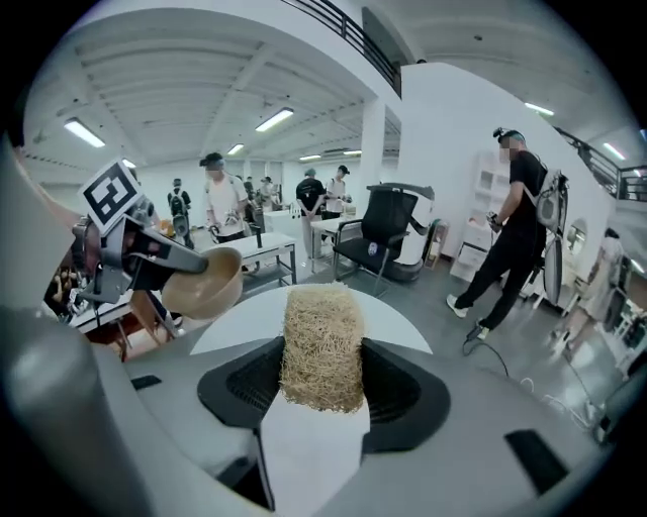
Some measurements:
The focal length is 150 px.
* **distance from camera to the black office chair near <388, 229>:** 133cm
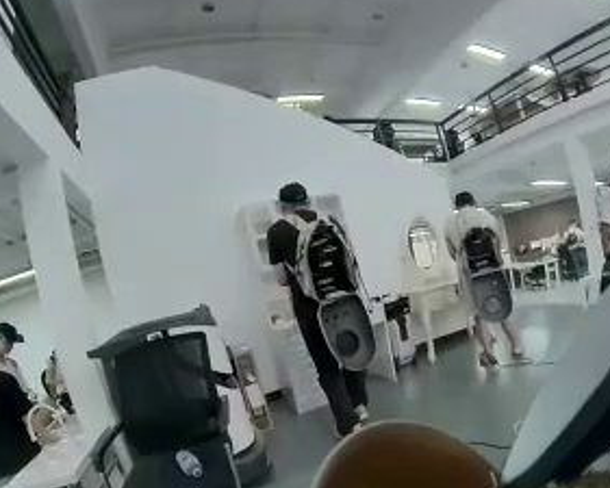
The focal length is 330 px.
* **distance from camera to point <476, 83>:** 638cm
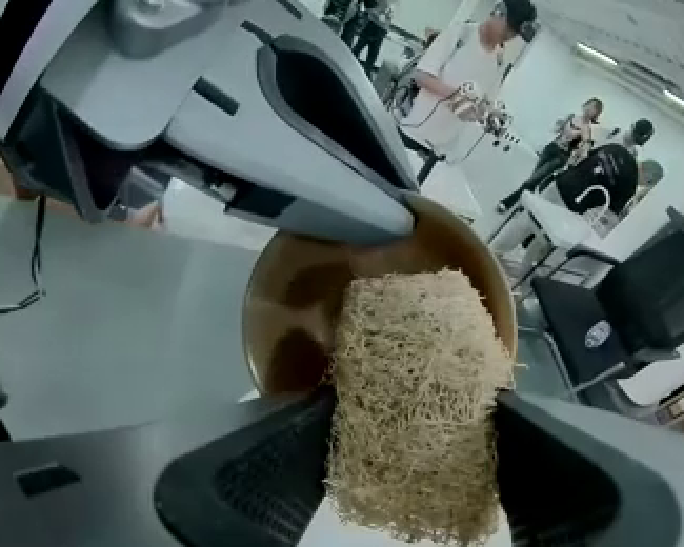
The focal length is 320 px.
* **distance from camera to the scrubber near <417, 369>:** 9cm
